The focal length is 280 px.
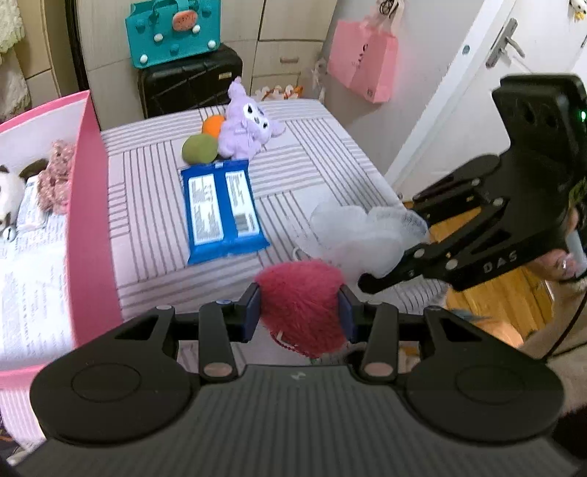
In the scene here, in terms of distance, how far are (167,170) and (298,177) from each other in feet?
0.543

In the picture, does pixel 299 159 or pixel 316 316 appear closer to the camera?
pixel 316 316

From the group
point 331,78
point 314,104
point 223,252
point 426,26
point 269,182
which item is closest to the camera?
point 223,252

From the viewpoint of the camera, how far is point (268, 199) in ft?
1.040

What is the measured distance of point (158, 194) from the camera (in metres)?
0.286

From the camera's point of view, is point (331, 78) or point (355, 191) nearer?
point (355, 191)

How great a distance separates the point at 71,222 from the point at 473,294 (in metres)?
1.421

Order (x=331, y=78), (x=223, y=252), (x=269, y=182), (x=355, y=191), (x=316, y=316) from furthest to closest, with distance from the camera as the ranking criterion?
1. (x=331, y=78)
2. (x=355, y=191)
3. (x=269, y=182)
4. (x=223, y=252)
5. (x=316, y=316)

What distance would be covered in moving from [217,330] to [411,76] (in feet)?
3.061

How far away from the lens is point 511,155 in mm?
157

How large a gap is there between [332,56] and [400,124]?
1.286 ft

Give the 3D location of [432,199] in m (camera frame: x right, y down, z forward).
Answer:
(0.107, -0.022, 0.195)

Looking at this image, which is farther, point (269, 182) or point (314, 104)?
point (314, 104)

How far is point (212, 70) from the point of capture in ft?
2.410

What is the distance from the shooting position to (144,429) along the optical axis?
3.3 cm

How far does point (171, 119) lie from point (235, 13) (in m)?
0.745

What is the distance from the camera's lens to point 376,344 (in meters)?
0.072

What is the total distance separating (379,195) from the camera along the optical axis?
0.363 metres

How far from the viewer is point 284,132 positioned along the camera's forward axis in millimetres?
390

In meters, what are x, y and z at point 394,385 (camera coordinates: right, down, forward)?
(0.022, 0.036, 0.051)

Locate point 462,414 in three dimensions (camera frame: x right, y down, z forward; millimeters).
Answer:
(32, 36, 36)

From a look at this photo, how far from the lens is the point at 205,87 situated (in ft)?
2.536

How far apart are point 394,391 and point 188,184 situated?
0.953 feet
